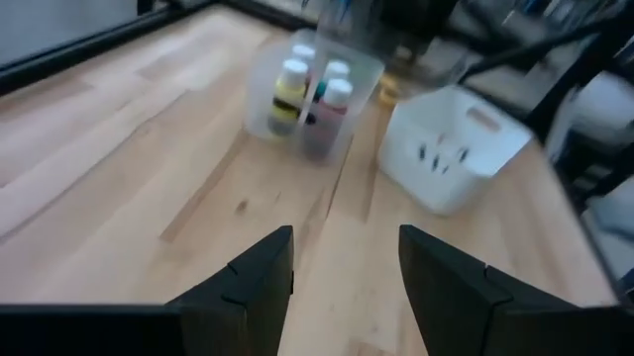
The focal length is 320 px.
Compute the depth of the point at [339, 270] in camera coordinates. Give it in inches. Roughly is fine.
Maybe 12 in.
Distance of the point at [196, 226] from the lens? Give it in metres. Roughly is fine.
0.29 m from the camera.
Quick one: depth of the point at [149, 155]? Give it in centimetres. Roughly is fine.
33 cm, roughly.
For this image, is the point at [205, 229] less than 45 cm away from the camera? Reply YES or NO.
YES
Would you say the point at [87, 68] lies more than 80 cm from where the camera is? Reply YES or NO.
NO
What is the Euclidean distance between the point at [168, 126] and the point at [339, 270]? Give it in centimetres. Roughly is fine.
Approximately 25 cm.
